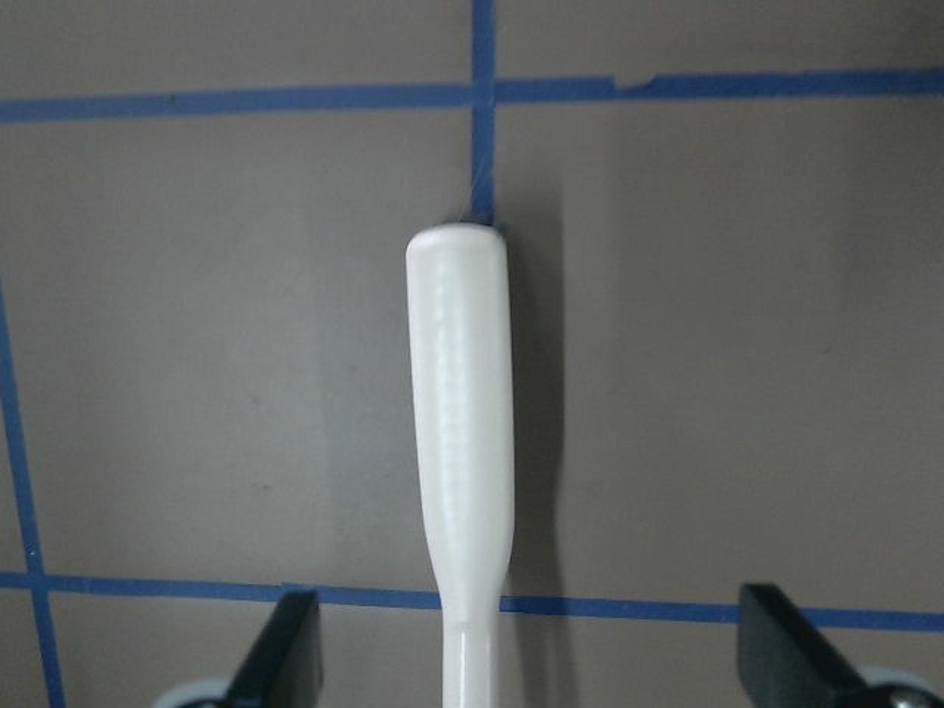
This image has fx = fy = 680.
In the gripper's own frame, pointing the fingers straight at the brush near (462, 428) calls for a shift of 1.7 cm to the left and 2.0 cm up.
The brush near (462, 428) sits 10.8 cm from the gripper's fingertips.
